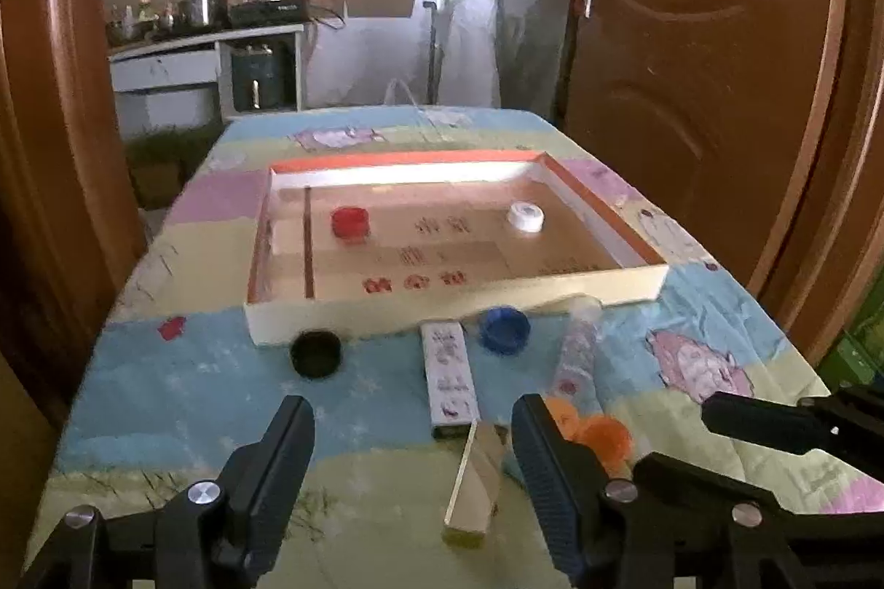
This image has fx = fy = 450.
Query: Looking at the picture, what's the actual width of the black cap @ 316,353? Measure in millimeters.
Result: roughly 30mm
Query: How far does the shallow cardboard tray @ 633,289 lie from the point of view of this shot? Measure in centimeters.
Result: 30.3cm or so.
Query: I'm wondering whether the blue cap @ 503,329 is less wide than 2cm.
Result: no
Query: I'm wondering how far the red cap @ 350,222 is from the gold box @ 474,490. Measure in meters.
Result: I get 0.230m.
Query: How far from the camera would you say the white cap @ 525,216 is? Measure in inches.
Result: Looks like 14.7in.
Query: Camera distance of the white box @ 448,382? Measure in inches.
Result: The depth is 9.4in.
